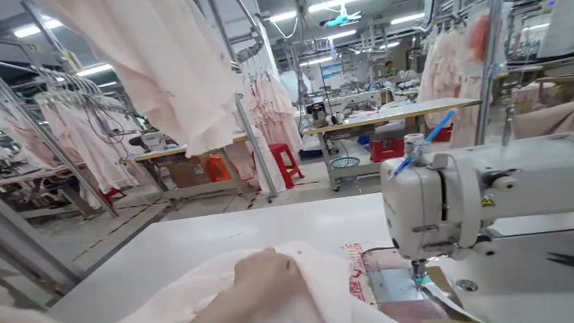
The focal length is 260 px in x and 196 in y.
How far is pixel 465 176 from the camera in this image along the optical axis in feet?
0.603

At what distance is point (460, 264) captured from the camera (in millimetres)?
326

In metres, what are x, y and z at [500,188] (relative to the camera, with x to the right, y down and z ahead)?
(0.156, 0.027, 0.186)

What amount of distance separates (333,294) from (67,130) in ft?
9.591

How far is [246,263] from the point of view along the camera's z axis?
0.313 metres

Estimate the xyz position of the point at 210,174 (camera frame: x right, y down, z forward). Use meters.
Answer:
(-0.894, 0.210, 3.040)

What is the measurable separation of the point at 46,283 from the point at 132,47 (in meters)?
0.583

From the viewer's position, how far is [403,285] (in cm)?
30.6

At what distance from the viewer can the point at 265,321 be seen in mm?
279

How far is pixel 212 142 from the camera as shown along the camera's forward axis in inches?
22.78

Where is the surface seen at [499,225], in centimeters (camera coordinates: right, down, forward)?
(34.9, 13.9, 40.2)

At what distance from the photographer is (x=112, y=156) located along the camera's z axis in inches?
87.12

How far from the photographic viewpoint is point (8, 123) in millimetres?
2375

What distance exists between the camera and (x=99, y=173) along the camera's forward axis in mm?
2396
